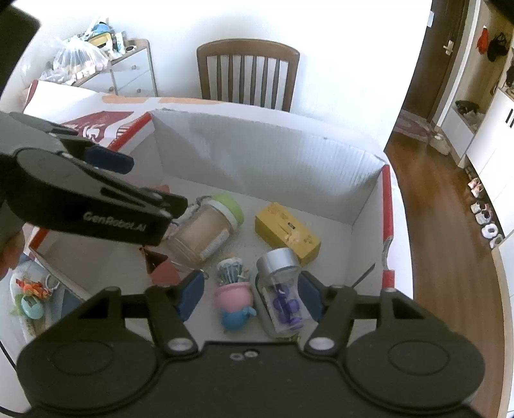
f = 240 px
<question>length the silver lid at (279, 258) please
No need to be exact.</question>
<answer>4 centimeters</answer>
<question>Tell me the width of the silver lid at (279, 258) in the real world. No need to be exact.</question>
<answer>2 centimeters</answer>
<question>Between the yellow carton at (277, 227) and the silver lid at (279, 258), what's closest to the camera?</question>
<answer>The silver lid</answer>
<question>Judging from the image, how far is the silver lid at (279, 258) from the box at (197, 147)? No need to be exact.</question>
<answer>17 centimeters</answer>
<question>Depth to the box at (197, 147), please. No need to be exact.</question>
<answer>28 centimeters</answer>
